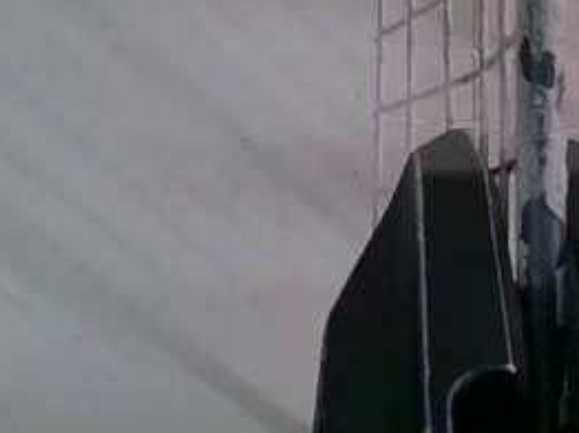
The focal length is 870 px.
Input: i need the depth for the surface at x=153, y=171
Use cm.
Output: 17.2
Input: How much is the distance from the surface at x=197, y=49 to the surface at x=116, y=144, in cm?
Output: 2.4
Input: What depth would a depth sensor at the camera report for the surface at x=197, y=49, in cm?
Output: 17.4
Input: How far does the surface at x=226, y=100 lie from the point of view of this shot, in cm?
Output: 17.4
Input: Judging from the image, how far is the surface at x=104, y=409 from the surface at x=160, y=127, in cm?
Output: 5.3
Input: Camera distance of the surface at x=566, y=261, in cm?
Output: 6.9
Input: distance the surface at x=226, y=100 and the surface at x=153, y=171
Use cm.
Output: 2.0
